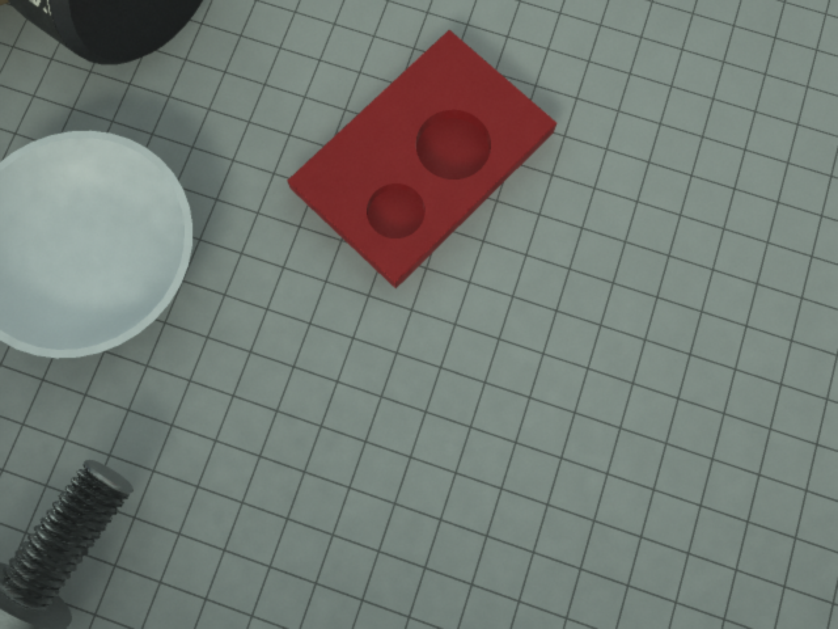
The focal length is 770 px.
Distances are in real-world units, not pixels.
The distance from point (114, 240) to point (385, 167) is 11 cm.
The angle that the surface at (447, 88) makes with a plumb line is 90 deg.
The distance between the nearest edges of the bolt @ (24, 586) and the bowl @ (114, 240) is 4 cm.
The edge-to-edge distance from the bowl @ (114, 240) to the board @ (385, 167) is 4 cm.
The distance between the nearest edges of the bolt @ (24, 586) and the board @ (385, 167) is 12 cm.
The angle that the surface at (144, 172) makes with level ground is 53 deg.
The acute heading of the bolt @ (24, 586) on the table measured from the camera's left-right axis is 56 deg.
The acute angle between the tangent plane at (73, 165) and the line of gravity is 43 deg.
